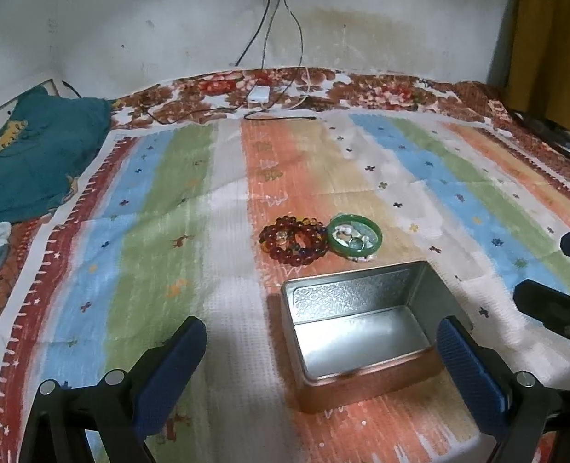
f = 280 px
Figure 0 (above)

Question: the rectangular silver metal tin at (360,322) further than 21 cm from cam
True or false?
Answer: true

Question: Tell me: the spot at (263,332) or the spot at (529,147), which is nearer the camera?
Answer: Between the spot at (529,147) and the spot at (263,332), the nearer to the camera turns out to be the spot at (263,332).

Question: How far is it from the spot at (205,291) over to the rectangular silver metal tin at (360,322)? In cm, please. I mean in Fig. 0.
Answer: The Euclidean distance from the spot at (205,291) to the rectangular silver metal tin at (360,322) measures 16.8 cm.

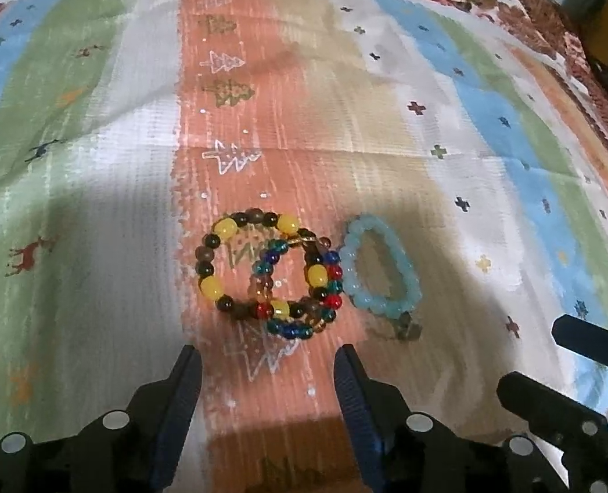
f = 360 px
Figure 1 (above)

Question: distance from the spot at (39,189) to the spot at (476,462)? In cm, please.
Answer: The distance of the spot at (39,189) from the spot at (476,462) is about 26.7 cm.

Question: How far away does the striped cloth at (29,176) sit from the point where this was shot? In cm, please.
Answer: Seen from the camera, the striped cloth at (29,176) lies at a depth of 18.6 cm.

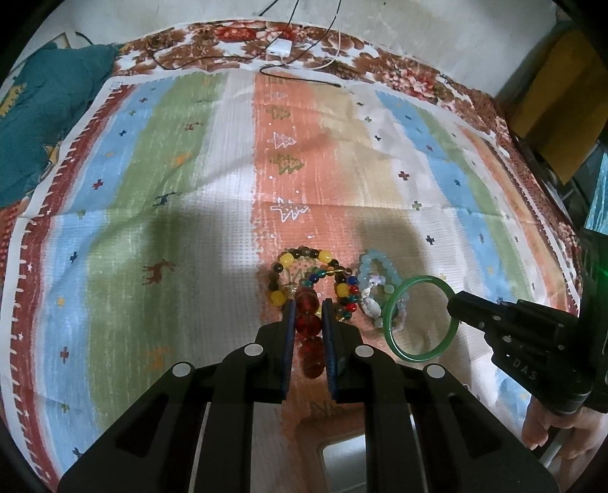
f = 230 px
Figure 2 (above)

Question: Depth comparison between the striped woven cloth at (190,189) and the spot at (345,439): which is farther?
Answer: Comparing how far the striped woven cloth at (190,189) and the spot at (345,439) are from the camera, the farther is the striped woven cloth at (190,189).

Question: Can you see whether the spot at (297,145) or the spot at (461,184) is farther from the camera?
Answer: As for the spot at (297,145) and the spot at (461,184), the farther away is the spot at (461,184).

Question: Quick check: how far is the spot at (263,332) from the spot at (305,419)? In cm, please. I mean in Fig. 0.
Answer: The vector from the spot at (263,332) to the spot at (305,419) has a length of 9.3 cm.

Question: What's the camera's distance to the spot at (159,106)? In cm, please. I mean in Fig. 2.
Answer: The distance between the lens and the spot at (159,106) is 30.0 cm.

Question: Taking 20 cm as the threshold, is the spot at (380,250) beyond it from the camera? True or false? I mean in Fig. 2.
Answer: true

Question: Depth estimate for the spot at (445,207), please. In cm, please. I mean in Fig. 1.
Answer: The z-distance from the camera to the spot at (445,207) is 28.2 cm.

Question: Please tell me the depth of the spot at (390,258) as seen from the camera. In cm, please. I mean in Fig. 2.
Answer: By my estimate, the spot at (390,258) is 26.3 cm from the camera.

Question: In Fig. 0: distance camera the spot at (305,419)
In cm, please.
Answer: The camera is separated from the spot at (305,419) by 19.1 cm.

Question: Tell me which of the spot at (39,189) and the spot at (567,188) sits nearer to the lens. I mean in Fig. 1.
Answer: Of the spot at (39,189) and the spot at (567,188), the shallower in depth is the spot at (39,189).

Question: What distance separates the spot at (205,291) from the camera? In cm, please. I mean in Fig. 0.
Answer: Along the camera's viewing axis, the spot at (205,291) is 29.7 cm out.

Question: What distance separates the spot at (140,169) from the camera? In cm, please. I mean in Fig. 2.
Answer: The distance from the camera to the spot at (140,169) comes out to 23.7 cm.

